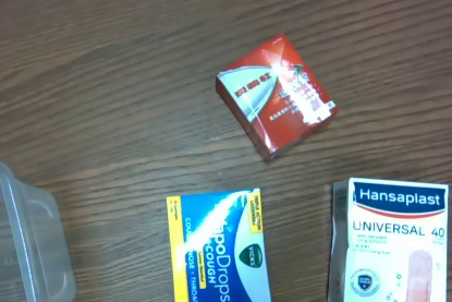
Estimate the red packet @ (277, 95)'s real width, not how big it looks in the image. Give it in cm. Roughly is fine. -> Approx. 7cm.
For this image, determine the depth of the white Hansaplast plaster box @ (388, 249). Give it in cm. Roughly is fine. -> Approx. 28cm.
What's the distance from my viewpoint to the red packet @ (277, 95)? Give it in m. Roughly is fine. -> Approx. 0.31m.
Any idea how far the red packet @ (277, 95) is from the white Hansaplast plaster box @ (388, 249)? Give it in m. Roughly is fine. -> Approx. 0.16m.
